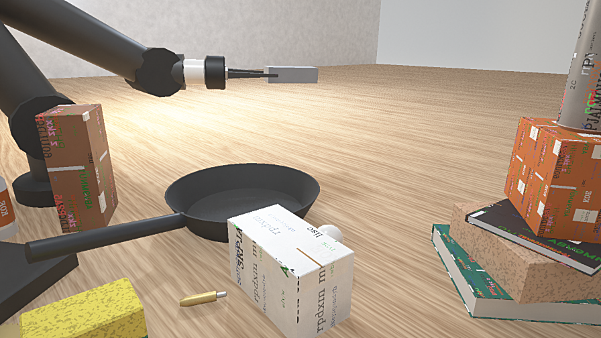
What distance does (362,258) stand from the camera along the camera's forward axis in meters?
0.46

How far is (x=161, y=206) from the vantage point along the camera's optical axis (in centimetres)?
59.6

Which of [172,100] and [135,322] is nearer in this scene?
[135,322]

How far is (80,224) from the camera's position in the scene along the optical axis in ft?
1.67

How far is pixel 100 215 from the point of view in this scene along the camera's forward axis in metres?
0.51

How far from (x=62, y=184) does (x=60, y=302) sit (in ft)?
0.74

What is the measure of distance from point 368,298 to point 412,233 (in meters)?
0.17

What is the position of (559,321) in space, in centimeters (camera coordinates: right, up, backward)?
(25.9, -15.3, -35.4)

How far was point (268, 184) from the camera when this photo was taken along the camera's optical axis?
66.1cm

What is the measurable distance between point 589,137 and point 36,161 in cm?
75.3

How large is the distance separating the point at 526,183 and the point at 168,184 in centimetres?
58.6

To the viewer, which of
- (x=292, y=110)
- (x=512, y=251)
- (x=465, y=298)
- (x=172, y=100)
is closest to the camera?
(x=512, y=251)

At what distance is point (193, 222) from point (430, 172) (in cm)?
52.4

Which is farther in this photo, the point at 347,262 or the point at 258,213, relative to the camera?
the point at 258,213

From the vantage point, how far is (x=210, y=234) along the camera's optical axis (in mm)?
478

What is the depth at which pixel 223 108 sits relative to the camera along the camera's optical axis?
1488 mm

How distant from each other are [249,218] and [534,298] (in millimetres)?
294

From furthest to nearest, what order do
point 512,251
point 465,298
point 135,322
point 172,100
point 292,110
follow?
point 172,100 > point 292,110 > point 465,298 > point 512,251 > point 135,322

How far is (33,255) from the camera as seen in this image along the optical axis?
33.9 cm

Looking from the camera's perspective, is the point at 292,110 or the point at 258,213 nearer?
the point at 258,213

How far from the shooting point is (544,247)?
0.33 metres

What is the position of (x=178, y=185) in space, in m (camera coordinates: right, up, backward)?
(-0.201, -0.027, -0.580)

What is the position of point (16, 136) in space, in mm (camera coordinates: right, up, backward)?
(-430, 49, -535)
